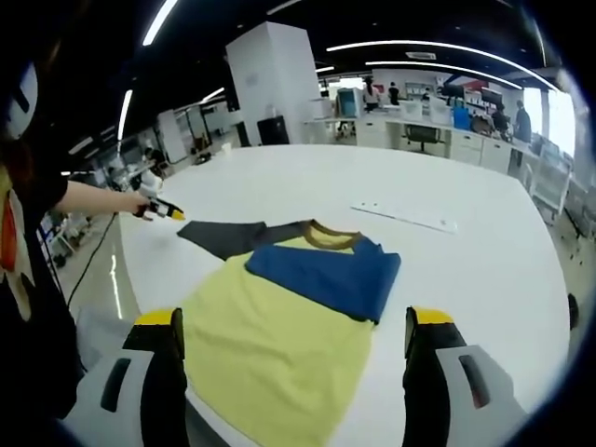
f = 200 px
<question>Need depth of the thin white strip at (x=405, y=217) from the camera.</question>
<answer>That's 44.4 cm.</answer>
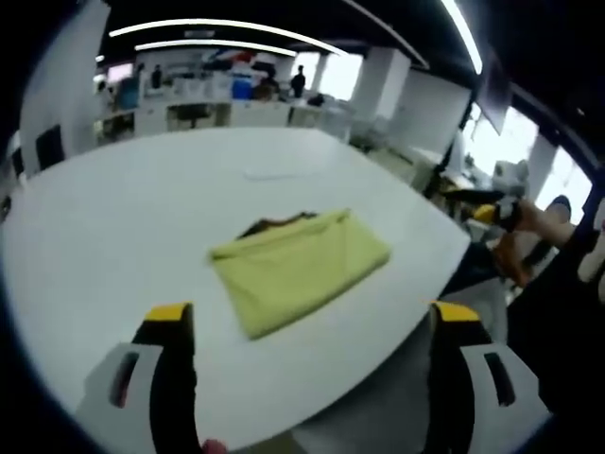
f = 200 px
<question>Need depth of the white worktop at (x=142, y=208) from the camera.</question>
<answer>That's 37.1 cm.</answer>
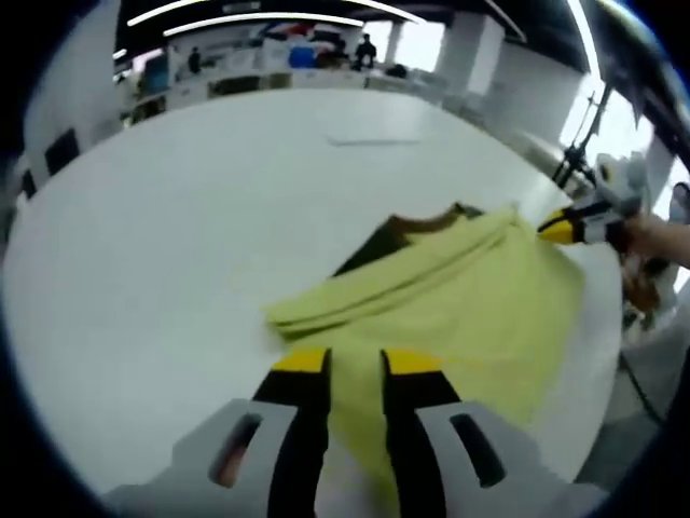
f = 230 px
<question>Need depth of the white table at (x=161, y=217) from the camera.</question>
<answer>That's 18.9 cm.</answer>
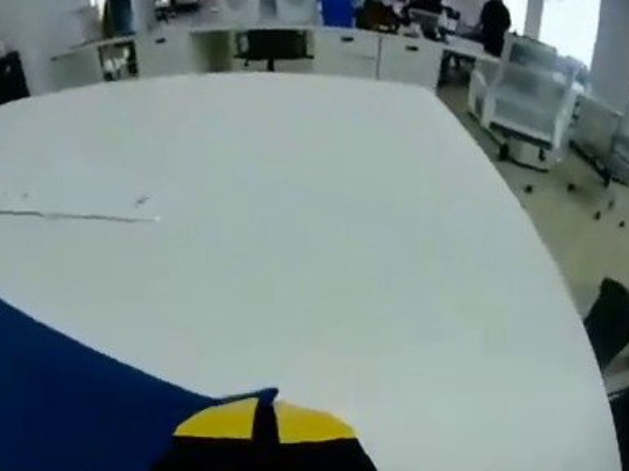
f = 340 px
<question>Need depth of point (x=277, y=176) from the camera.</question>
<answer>That's 41.1 cm.</answer>
